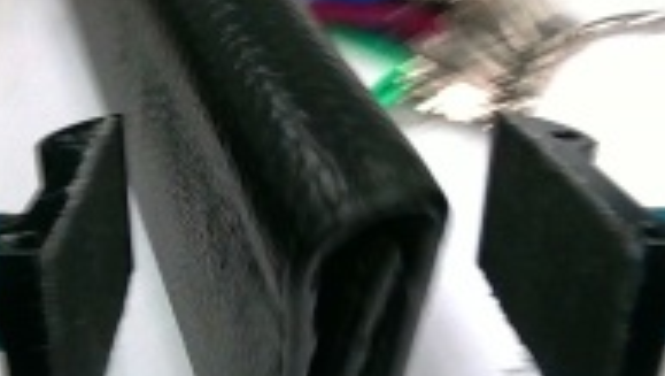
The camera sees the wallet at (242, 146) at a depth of 9 centimeters.
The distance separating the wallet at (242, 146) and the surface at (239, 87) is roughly 1 centimeter.
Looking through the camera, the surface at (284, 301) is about 9 centimeters away.
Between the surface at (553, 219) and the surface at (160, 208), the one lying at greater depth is the surface at (160, 208).
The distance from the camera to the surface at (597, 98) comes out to 21 centimeters.
